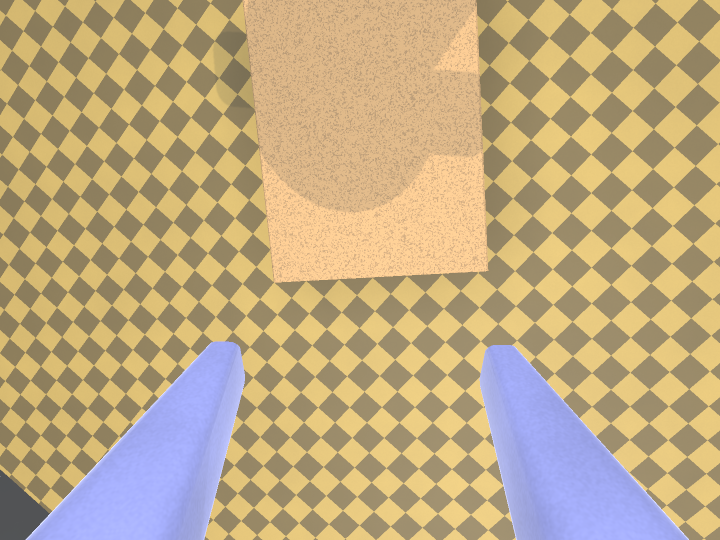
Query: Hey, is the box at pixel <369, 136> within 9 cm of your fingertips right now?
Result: Nope.
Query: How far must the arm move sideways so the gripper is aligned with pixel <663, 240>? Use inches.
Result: Right by 6 in.
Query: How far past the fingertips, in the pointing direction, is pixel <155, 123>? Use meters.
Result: About 0.20 m.
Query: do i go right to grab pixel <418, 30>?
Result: Yep.
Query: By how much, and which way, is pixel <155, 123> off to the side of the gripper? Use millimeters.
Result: Left by 125 mm.
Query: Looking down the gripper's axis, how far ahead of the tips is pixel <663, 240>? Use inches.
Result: About 5 in.
